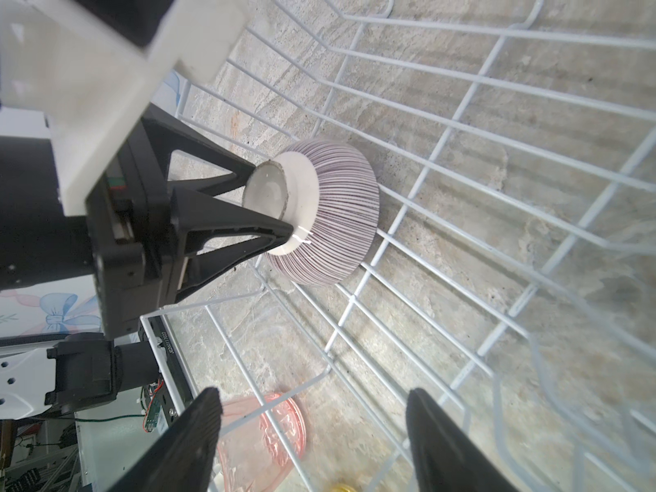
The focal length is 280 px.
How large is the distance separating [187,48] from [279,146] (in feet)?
0.766

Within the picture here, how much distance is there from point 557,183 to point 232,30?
17.8 centimetres

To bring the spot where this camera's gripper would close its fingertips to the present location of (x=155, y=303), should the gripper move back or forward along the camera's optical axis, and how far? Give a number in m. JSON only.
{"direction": "forward", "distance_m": 0.032}

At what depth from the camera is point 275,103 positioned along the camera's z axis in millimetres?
316

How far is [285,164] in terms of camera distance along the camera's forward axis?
0.603 ft

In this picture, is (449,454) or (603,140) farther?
(603,140)

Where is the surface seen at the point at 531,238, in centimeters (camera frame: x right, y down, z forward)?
(11.7, -0.4, 16.6)

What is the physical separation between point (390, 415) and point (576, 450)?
0.337 feet

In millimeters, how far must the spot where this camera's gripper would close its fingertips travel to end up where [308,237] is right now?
101

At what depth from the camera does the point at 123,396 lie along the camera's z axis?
532 millimetres

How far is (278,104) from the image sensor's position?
0.313 meters

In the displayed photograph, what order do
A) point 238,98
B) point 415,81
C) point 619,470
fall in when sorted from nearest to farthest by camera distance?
point 619,470 → point 415,81 → point 238,98

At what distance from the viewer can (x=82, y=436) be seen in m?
0.686

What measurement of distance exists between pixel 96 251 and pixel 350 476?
0.782 ft

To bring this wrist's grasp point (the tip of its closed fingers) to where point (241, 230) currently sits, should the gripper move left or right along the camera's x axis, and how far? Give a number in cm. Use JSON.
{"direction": "left", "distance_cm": 4.1}

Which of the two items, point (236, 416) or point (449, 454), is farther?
point (236, 416)

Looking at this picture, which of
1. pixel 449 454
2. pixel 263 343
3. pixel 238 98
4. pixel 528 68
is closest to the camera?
pixel 449 454

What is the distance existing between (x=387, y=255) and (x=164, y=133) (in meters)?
0.165

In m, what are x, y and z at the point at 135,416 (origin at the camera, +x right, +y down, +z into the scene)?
(-0.354, 0.294, 0.488)

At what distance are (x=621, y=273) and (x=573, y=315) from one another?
2.8 cm

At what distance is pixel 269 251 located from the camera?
0.641ft

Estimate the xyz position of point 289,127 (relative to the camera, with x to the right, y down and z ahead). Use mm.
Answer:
(-44, -121, 298)

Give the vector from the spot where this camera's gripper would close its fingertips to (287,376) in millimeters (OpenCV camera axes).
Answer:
(-35, 72, 179)

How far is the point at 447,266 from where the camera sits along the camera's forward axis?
0.629 feet

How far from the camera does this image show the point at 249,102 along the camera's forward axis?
1.139ft

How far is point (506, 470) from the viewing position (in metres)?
0.164

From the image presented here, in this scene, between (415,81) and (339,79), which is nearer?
(415,81)
